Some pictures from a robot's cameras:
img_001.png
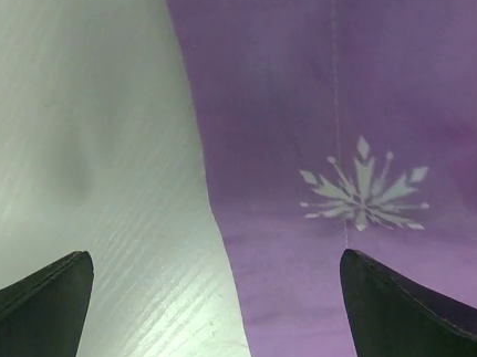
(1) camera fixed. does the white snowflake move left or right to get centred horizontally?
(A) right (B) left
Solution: (B) left
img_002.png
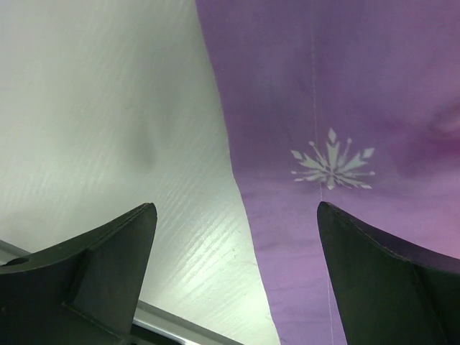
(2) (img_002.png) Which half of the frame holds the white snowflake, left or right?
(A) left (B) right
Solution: (B) right
